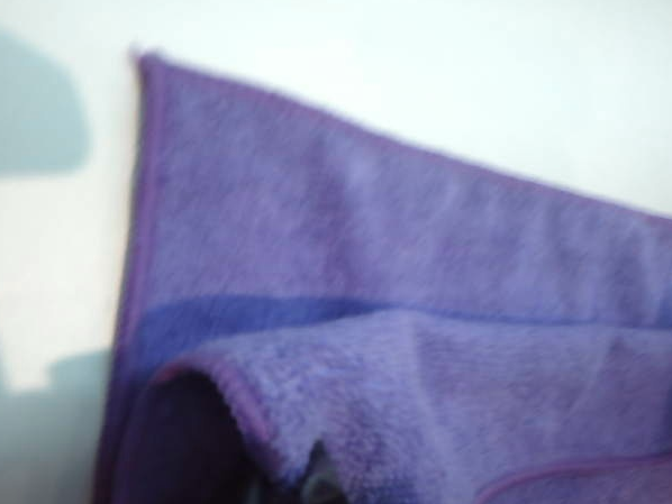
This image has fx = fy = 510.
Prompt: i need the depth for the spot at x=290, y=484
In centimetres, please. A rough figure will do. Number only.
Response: 9

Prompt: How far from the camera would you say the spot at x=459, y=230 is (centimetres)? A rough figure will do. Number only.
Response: 17

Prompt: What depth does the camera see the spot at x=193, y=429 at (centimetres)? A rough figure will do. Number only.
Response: 12

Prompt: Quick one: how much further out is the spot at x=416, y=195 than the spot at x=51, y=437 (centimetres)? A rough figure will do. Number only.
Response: 5

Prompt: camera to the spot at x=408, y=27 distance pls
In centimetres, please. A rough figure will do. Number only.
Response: 16

